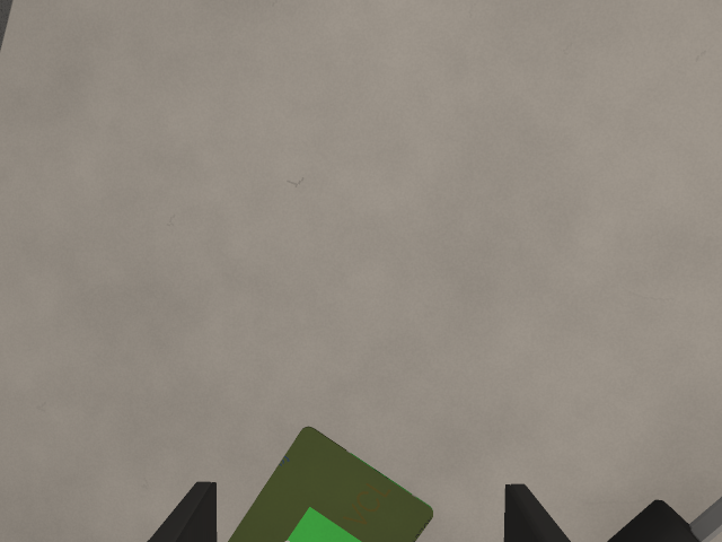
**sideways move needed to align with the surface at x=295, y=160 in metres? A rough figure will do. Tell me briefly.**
Maybe 0.02 m to the left.

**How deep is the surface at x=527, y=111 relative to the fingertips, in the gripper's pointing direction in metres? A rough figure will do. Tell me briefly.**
Approx. 0.03 m.

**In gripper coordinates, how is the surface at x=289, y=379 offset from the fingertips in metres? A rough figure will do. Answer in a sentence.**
The fingertips need to go 0.02 m to the left, 0.03 m up and 0.04 m forward.

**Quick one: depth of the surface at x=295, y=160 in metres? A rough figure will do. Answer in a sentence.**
The surface at x=295, y=160 sits about 0.18 m away.

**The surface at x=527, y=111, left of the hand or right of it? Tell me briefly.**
Going by the photo, right.

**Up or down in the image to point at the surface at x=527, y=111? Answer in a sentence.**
Head up to aim at the surface at x=527, y=111.

